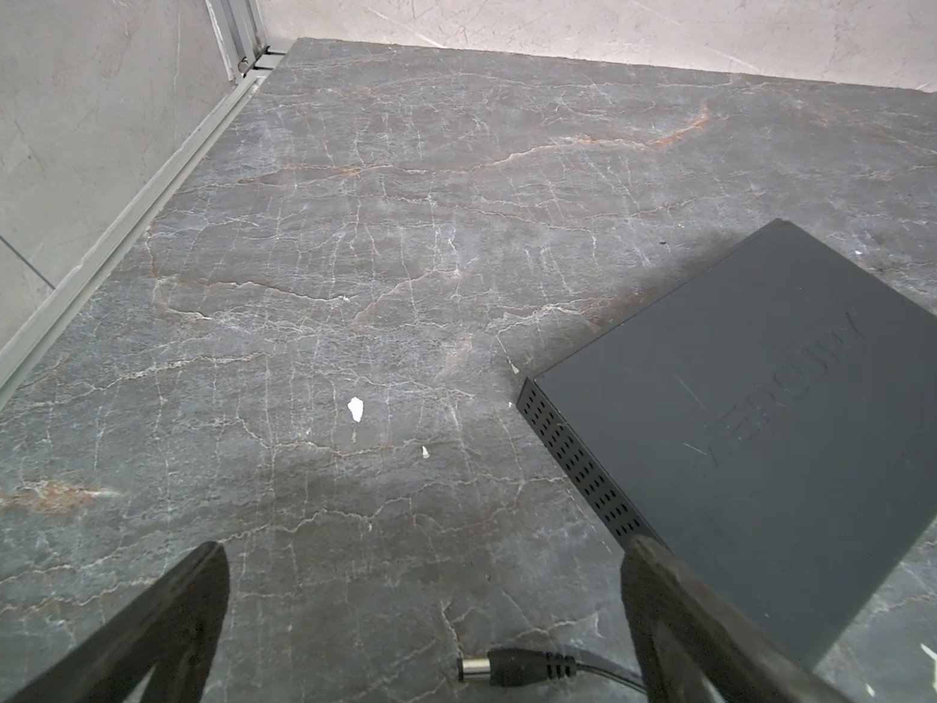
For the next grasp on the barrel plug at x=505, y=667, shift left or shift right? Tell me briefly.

Going by the photo, right.

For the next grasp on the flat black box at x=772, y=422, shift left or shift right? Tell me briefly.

Going by the photo, right.

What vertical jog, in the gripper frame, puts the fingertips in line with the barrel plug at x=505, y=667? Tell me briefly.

Just 48mm down.

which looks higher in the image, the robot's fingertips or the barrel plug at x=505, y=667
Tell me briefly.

The robot's fingertips are higher in the image.

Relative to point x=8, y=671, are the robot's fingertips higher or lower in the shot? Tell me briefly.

The robot's fingertips are higher in the shot.

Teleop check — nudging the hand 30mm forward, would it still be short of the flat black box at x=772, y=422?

yes

